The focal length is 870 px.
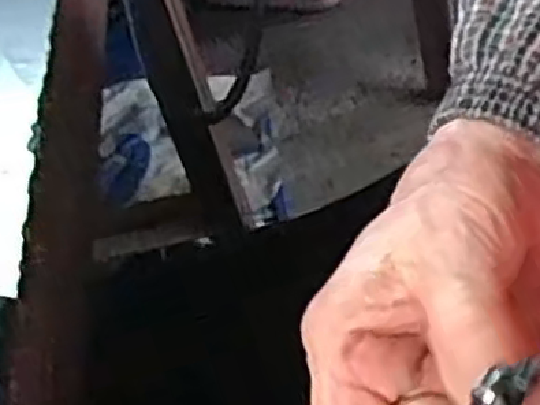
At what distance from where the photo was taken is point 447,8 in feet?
3.507

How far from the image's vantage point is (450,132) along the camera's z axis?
279 mm

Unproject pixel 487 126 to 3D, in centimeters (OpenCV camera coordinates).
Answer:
(7.2, -2.5, 27.8)

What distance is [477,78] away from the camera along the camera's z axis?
0.295 m

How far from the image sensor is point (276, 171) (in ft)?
3.595

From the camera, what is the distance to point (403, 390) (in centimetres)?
23.9

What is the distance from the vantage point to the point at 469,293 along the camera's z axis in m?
0.217

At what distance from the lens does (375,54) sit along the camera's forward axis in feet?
4.543

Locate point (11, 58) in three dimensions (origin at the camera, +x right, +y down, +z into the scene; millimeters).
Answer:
(-90, -52, 326)

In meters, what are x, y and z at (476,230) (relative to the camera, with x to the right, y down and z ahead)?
(0.056, 0.008, 0.231)

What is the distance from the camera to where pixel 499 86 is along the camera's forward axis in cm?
28.8

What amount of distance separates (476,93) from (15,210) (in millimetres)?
150

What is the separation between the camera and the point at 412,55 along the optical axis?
1299mm
